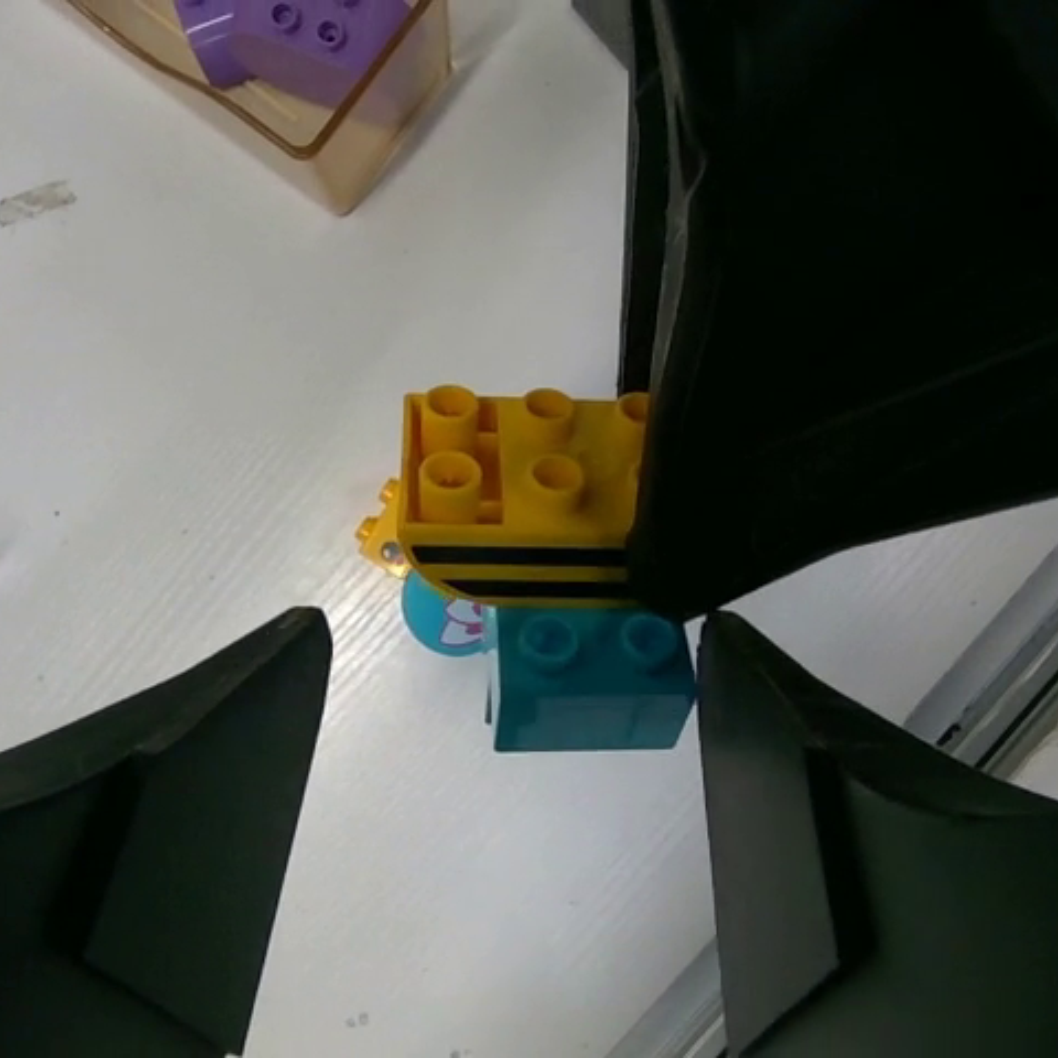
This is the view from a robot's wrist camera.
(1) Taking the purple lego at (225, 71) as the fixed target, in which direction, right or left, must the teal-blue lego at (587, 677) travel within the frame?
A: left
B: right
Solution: A: left
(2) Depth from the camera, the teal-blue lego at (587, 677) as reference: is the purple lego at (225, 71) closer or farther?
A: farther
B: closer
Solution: A: farther
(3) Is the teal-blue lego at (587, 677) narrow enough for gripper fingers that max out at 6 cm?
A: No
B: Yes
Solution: B: Yes
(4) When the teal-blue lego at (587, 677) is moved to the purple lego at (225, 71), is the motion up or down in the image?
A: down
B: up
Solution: B: up
